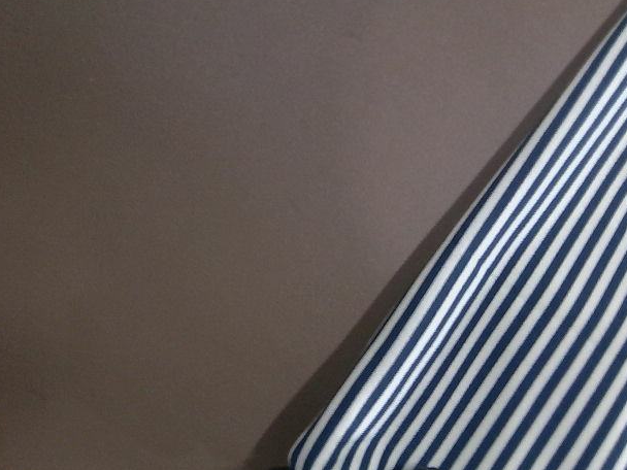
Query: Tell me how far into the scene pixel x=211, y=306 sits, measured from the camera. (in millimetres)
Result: I'd estimate 168 mm.
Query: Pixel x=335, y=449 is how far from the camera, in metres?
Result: The camera is 0.157 m from pixel x=335, y=449.
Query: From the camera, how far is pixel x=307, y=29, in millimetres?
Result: 179 mm or so.
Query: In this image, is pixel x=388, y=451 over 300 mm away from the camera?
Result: No
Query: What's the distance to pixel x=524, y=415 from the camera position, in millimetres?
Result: Pixel x=524, y=415 sits about 159 mm away.
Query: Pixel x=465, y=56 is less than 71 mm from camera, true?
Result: No
